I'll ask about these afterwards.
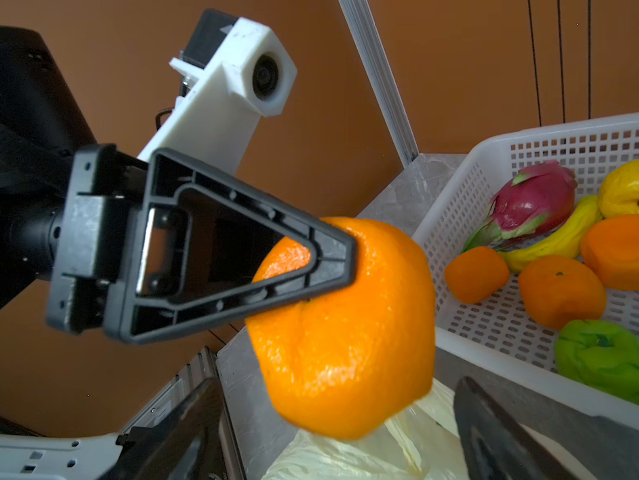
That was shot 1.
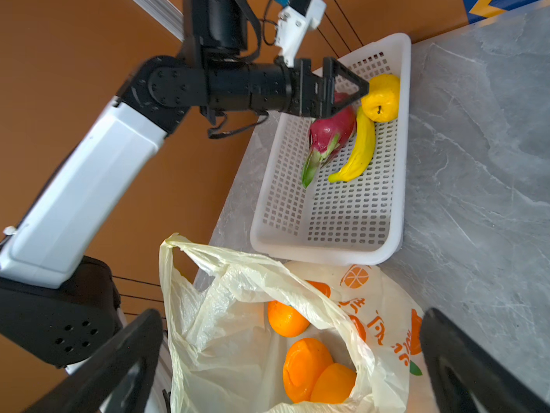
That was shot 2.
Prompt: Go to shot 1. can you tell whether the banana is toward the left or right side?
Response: Right.

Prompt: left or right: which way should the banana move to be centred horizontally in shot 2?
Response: Left.

